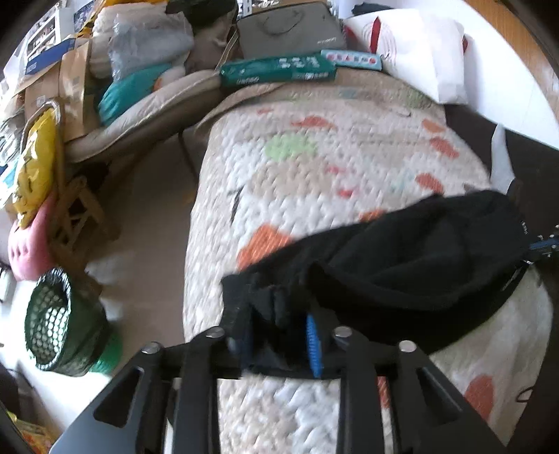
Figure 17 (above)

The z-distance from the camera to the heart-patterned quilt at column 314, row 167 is 0.31 m.
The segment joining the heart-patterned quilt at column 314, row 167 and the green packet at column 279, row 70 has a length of 0.38 m.
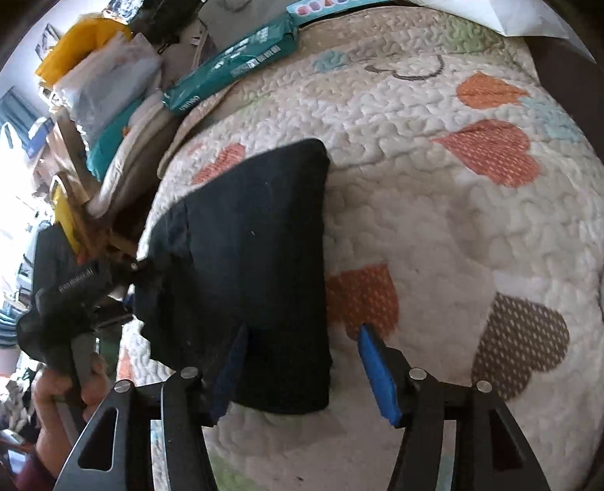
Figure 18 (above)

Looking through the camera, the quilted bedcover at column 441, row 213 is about 0.15 m away.
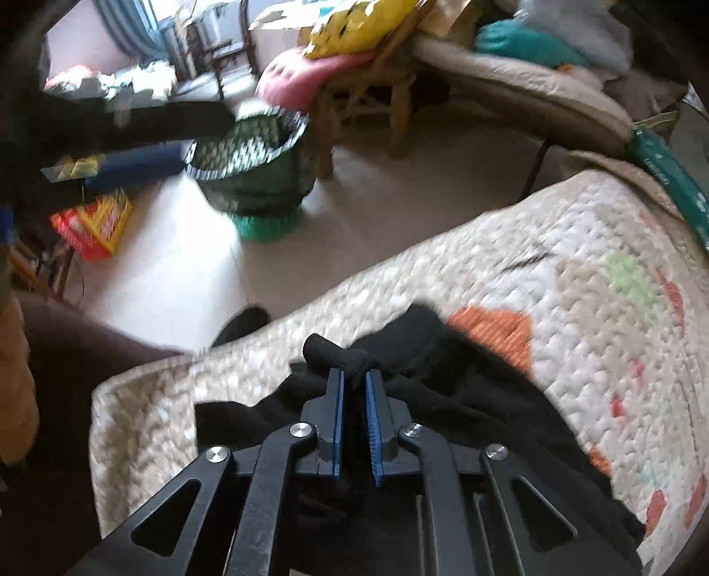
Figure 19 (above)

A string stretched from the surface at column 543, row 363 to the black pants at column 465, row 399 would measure 0.07 m.
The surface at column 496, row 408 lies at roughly 0.12 m from the camera.
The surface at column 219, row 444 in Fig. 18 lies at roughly 0.14 m from the camera.
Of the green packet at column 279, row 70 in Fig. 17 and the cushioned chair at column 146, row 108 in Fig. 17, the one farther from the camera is the green packet.
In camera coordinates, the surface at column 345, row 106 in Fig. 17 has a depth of 0.46 m.
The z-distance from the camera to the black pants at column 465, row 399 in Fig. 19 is 0.13 m.
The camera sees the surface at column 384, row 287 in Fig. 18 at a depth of 0.15 m.
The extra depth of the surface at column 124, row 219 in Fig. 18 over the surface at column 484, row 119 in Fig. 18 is 0.73 m.
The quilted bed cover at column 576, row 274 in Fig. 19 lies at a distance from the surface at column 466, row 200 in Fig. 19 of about 0.57 m.
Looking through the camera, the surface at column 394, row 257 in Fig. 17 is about 0.18 m away.
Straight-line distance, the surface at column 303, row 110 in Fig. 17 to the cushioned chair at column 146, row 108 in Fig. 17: 0.39 m.
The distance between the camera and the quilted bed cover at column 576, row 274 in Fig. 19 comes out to 0.18 m.
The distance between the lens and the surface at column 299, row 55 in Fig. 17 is 0.51 m.
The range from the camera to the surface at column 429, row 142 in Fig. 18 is 0.18 m.
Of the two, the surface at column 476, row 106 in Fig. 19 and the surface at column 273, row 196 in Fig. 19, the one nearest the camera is the surface at column 273, row 196 in Fig. 19.
